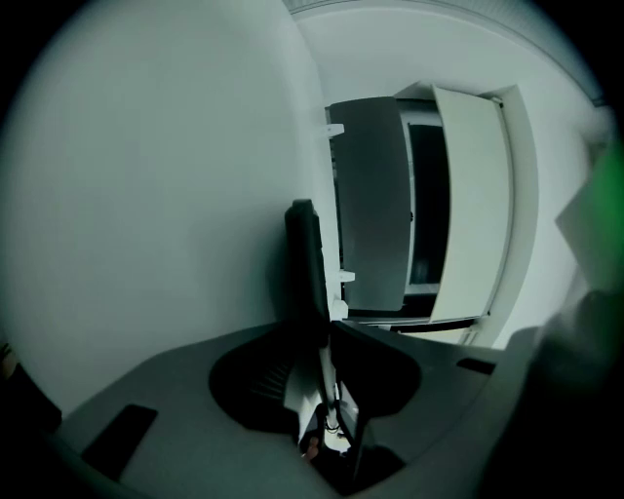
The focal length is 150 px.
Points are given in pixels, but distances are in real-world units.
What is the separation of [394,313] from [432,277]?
0.50m

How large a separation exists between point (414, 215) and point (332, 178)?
0.81m

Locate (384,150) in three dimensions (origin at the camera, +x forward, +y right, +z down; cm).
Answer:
(38.4, 22.8, -30.8)

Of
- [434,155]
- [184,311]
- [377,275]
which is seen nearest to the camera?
[184,311]

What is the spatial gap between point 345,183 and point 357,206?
0.277 ft

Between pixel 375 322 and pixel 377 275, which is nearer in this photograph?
pixel 377 275

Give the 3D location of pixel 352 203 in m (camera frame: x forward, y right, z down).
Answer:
(0.469, 0.135, -0.152)

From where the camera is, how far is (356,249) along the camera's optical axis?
509 millimetres

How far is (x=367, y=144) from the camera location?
39.6 centimetres

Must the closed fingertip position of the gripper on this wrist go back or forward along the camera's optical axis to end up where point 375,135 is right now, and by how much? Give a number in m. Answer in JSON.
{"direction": "forward", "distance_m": 0.268}

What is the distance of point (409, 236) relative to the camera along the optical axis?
43.2 cm

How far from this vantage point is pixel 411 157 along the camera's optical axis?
0.80 m

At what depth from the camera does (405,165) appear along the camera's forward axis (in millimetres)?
376

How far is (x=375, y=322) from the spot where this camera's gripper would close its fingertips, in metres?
0.89

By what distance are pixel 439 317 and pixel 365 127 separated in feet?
3.35

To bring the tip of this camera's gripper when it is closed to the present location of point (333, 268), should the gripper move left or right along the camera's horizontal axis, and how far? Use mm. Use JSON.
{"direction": "right", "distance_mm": 62}

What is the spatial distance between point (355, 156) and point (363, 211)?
182mm

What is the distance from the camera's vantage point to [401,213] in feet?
1.39

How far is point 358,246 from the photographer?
50.2 cm

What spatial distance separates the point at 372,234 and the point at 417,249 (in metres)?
0.79

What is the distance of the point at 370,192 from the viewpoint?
43.9 cm

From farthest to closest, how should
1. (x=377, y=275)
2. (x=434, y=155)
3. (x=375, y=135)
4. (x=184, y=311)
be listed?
(x=434, y=155) → (x=377, y=275) → (x=375, y=135) → (x=184, y=311)

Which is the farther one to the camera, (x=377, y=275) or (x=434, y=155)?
(x=434, y=155)

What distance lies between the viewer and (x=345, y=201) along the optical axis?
474 millimetres

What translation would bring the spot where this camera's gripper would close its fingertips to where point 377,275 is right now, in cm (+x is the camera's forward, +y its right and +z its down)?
(39.6, 23.3, 4.4)

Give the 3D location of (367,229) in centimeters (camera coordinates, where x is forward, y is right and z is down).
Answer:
(47.6, 18.6, -6.5)

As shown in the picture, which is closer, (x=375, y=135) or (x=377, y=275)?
(x=375, y=135)
